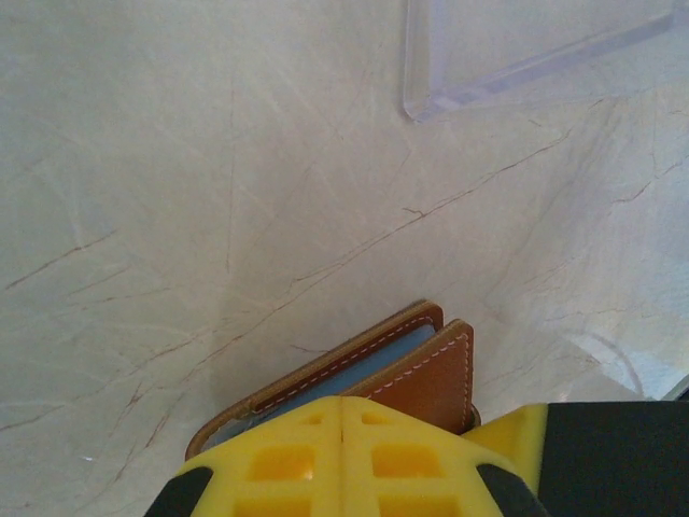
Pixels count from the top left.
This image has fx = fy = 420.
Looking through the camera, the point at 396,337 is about 12 cm away.
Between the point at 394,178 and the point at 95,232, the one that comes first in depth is the point at 95,232.
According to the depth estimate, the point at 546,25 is 11 cm from the camera.
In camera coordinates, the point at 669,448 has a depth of 9 cm.
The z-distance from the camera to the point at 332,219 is 9 cm.
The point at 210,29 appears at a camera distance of 6 cm.
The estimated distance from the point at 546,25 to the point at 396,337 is 9 cm.
